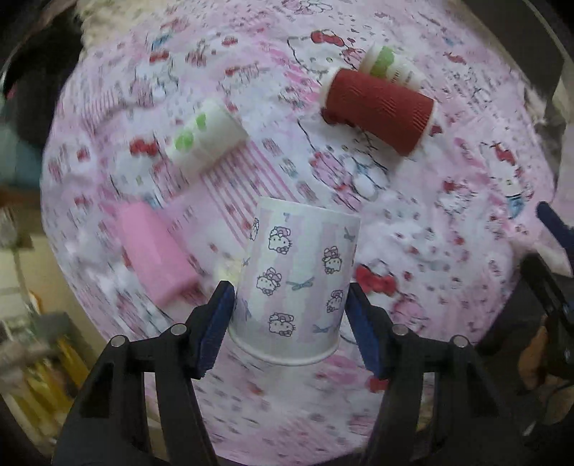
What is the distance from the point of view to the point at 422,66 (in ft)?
0.77

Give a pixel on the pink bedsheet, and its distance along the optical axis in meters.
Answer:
(448, 251), 0.233 meters

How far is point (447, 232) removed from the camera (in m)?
0.24

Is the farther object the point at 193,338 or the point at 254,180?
the point at 254,180

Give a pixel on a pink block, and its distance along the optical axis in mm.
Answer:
(154, 255), 201 mm

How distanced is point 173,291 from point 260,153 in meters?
0.19

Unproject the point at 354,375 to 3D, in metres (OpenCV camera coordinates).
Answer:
(0.083, 0.180, 0.223)

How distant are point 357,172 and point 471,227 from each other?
187mm

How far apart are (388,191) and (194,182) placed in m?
0.24

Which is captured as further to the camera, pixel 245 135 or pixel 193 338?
pixel 245 135

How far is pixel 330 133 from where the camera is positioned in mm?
258

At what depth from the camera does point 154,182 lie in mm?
256

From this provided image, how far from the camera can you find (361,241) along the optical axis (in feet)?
0.81

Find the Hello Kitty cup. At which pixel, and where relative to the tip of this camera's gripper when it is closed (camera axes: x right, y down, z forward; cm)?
[298,283], offset (0.4, -1.3, -4.2)

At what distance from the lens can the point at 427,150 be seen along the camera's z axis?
0.815 ft

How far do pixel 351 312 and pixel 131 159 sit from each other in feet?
1.07

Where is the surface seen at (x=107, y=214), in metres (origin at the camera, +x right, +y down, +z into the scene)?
(-0.260, -0.023, 0.240)

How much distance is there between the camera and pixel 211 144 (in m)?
0.21

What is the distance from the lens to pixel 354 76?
0.650ft

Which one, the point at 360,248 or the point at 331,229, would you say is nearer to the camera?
the point at 331,229
